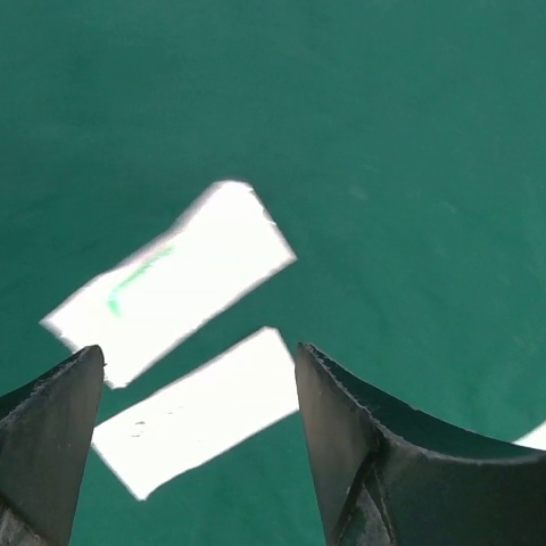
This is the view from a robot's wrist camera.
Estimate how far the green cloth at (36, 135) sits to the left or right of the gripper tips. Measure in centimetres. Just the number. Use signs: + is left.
+8.3
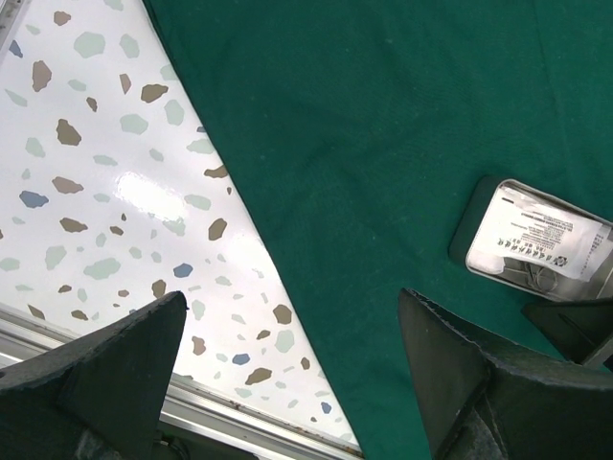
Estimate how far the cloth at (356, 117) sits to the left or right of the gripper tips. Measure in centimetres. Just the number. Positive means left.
-4.6
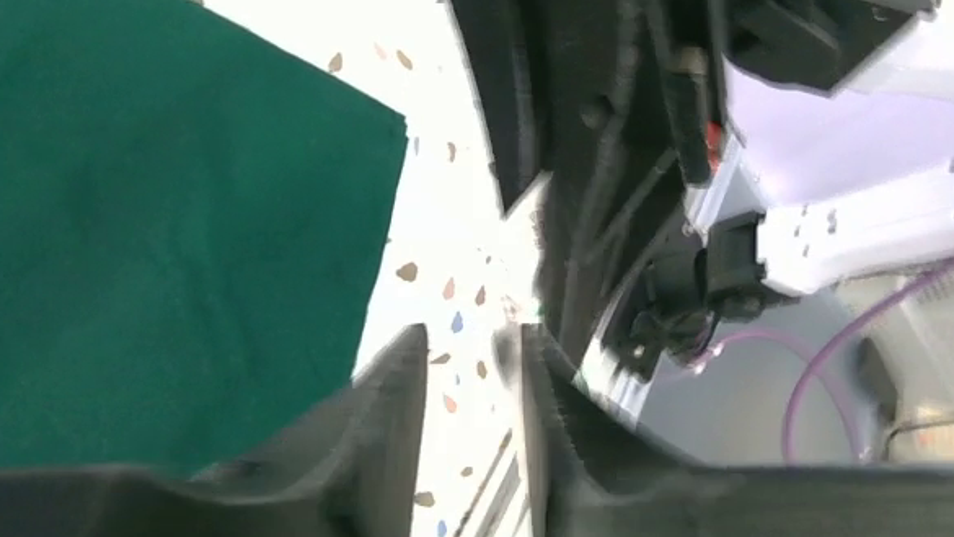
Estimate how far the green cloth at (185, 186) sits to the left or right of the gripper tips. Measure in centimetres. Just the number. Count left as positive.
+18.4
